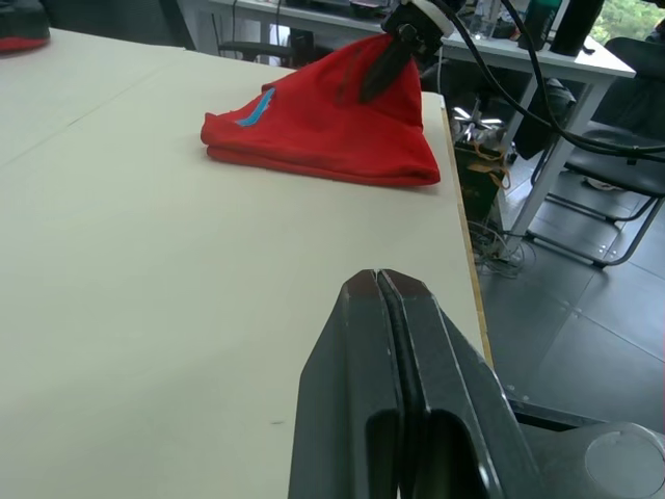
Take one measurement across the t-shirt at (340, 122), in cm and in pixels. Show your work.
True size ≈ 22.8 cm
Edges: (206, 151), (421, 106)
Size in pixels = √((421 - 206)² + (151 - 106)²) = 220 px
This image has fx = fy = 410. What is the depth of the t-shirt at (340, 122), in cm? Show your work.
Depth = focal length · true size / size in pixels = 410 · 22.8 / 220 = 42.5 cm
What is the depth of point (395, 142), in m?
0.42
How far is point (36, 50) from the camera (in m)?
0.56
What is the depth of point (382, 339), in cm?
6.7
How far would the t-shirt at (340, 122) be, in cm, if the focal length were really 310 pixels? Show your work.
Depth = focal length · true size / size in pixels = 310 · 22.8 / 220 = 32.1 cm
